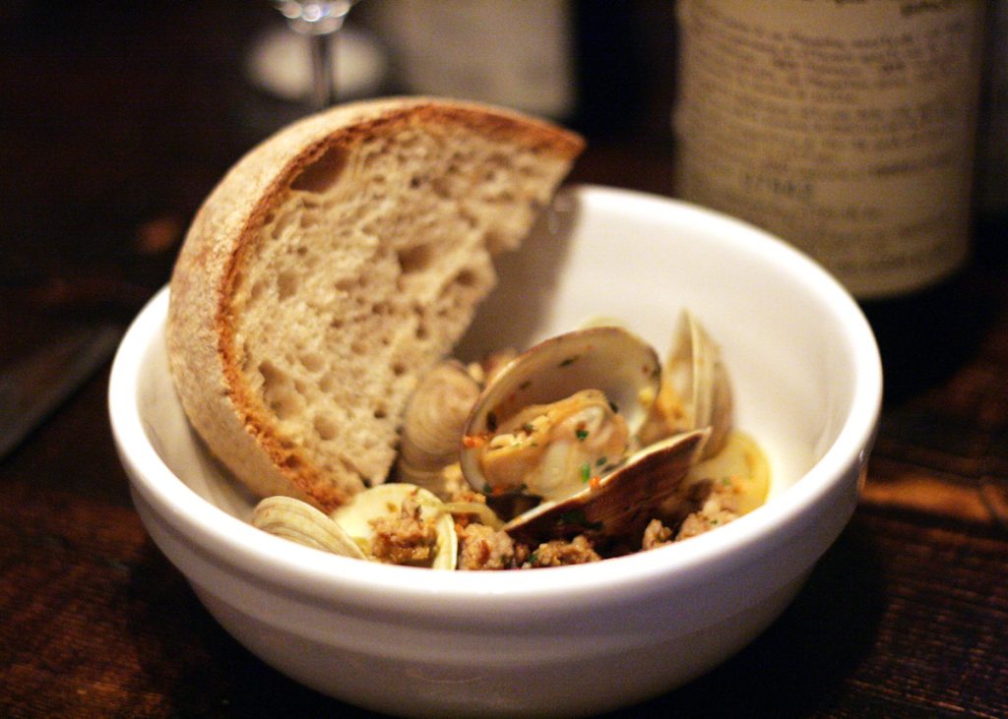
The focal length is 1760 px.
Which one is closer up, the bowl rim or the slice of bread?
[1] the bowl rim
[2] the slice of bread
1
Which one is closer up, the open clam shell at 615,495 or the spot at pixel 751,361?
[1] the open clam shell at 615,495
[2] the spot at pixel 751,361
1
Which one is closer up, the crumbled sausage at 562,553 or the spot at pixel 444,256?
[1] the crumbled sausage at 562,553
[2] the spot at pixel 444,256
1
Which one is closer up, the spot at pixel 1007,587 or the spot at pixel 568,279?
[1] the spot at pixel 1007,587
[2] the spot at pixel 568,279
1
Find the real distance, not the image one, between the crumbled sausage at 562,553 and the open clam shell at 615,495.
1.6 cm
